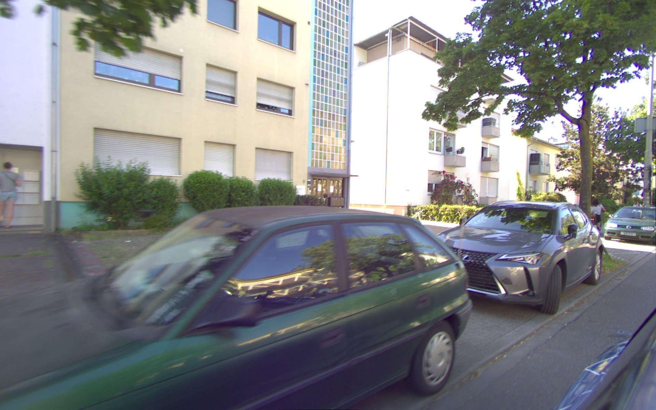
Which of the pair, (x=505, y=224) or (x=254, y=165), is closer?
(x=505, y=224)

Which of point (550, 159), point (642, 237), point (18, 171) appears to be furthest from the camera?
point (550, 159)

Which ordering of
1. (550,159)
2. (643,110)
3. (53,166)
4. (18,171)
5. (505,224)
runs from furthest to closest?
1. (550,159)
2. (643,110)
3. (18,171)
4. (53,166)
5. (505,224)

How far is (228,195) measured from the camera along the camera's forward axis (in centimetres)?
1249

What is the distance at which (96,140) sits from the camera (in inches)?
411

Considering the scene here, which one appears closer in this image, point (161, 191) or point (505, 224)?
point (505, 224)

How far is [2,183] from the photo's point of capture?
30.3 ft

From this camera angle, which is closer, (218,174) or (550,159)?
(218,174)

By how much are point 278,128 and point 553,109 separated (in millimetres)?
9692

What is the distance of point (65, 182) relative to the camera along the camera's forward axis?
32.2 ft

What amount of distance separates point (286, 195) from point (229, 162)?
2548 millimetres

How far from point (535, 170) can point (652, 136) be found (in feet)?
66.0

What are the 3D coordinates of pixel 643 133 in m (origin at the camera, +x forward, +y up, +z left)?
(18.92, 3.62, -17.87)

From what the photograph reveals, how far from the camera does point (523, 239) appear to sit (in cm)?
469

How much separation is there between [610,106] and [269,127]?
116ft

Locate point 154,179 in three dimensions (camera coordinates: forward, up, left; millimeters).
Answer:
(11234, 687, 5594)

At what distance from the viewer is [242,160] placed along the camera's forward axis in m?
13.4

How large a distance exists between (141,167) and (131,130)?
1329 mm

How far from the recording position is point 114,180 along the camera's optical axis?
9.77 metres

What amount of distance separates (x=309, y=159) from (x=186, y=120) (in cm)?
561

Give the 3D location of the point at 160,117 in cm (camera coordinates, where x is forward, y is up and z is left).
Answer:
(1141, 272, 550)

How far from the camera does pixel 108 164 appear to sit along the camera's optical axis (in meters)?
10.6

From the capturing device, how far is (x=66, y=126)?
32.1ft
